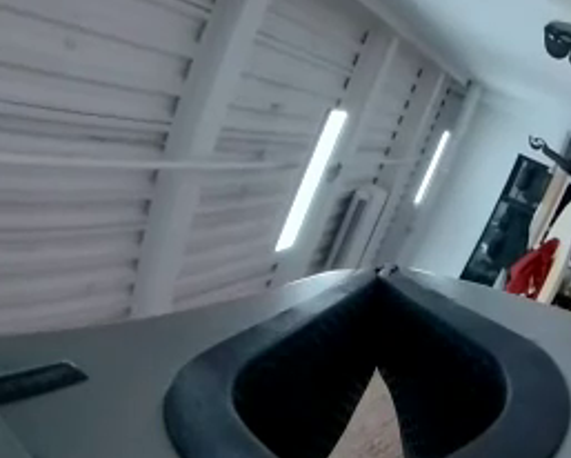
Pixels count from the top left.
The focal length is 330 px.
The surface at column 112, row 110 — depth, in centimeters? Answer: 198.7 centimeters
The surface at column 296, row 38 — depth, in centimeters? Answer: 251.9 centimeters
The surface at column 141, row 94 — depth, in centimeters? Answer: 204.1 centimeters
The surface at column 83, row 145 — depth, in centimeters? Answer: 201.2 centimeters
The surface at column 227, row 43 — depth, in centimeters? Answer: 184.1 centimeters
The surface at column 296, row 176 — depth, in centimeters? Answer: 371.1 centimeters
